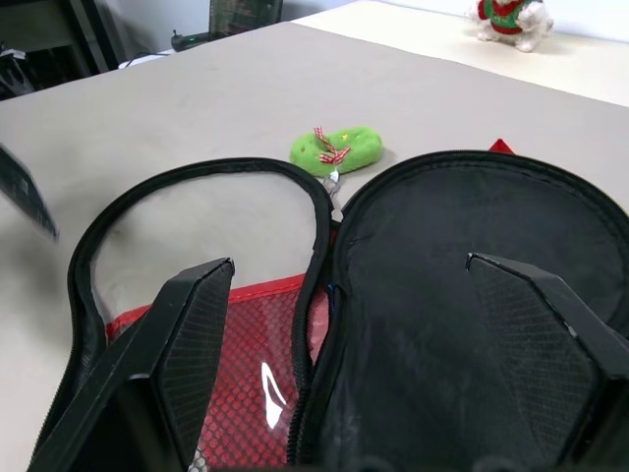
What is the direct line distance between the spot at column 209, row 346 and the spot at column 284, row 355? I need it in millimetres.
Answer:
119 mm
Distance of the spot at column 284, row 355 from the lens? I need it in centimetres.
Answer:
19.6 cm
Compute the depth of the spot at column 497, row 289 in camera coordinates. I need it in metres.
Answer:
0.091 m
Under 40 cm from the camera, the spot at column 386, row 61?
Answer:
no
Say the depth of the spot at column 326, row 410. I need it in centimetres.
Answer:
16.7 cm
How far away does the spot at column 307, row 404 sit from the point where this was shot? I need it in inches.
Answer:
6.5 in
